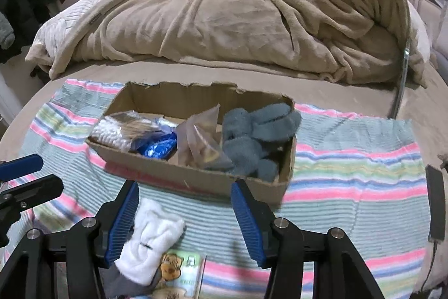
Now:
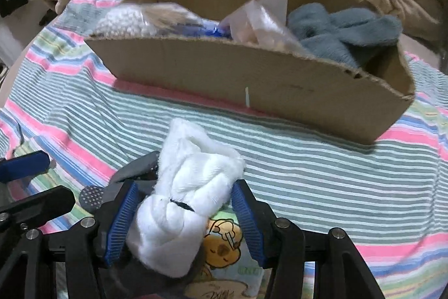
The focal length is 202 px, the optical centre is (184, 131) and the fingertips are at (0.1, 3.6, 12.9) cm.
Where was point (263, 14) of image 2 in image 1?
[196, 133]
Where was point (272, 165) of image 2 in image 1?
[202, 223]
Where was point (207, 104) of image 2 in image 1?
[164, 185]
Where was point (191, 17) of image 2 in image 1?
[154, 126]
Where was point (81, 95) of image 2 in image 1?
[82, 173]
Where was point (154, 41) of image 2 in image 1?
[129, 155]
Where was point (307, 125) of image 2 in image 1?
[227, 198]
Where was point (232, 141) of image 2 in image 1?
[177, 210]
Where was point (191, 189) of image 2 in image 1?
[151, 238]
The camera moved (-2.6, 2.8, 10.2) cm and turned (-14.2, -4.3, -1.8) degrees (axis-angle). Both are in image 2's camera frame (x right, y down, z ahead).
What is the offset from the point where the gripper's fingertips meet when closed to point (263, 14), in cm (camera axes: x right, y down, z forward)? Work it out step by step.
Same point in image 1: (196, 133)
Lens distortion: too large to triangulate
Estimated depth ≈ 11.8 cm
Right of the camera ≈ 5.6 cm
Down from the camera ≈ -8.2 cm
From the fingertips = (right, down, depth) - fingertips = (5.6, -8.2, 11.8) - (0.1, 3.6, 12.9) = (5.5, -11.8, -1.1) cm
Would the fingertips close on that exact spot? no
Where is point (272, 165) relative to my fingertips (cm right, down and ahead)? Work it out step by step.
Same point in image 1: (202, 223)
Lens distortion: too large to triangulate
Estimated depth ≈ 12.7 cm
Right of the camera ≈ 6.0 cm
Down from the camera ≈ 2.3 cm
From the fingertips = (right, down, depth) - fingertips = (6.0, 2.3, 12.7) - (0.1, 3.6, 12.9) = (5.9, -1.3, -0.2) cm
Would the fingertips close on that exact spot? no
